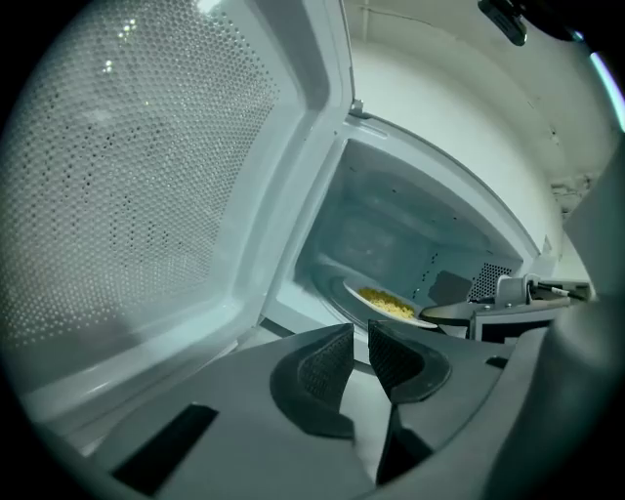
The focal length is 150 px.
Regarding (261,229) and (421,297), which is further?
(421,297)

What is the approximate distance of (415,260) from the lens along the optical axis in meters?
0.363

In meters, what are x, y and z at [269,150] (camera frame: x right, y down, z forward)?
(-0.026, -0.056, 0.073)

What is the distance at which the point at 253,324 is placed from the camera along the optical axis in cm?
13.6

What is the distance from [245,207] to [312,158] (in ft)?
0.198

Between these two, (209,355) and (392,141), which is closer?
(209,355)

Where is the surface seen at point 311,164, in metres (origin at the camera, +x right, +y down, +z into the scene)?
(-0.003, -0.063, 0.100)

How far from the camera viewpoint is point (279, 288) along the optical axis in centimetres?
15.1

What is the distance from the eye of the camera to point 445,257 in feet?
0.953

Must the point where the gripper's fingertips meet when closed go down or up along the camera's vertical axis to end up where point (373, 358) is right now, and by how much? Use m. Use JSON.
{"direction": "down", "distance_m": 0.027}

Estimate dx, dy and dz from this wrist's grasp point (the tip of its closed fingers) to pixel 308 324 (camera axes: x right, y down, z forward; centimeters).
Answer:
(-1.6, 2.8, 4.1)

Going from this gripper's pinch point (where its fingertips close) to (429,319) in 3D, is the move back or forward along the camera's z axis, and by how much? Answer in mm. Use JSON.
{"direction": "forward", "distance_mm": 48}

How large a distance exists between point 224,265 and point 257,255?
0.023 metres

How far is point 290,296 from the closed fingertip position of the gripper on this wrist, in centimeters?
7.1

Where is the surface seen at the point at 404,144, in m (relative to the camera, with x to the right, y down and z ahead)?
(0.086, -0.102, 0.111)

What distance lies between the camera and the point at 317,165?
10.8 centimetres

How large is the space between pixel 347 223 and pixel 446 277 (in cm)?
27.5

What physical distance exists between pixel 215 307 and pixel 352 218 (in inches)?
13.69

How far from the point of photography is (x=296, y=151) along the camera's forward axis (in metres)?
0.083

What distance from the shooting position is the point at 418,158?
11.1 cm

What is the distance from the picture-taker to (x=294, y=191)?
102 millimetres

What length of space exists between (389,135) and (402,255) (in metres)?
0.332

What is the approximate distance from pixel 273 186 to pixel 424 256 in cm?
42.5

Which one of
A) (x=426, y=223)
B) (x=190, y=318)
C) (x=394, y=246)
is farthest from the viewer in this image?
(x=394, y=246)

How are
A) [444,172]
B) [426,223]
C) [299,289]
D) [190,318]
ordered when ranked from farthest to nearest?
[426,223]
[299,289]
[444,172]
[190,318]

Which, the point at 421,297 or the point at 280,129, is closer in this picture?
the point at 280,129

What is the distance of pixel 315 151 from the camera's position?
9.6cm
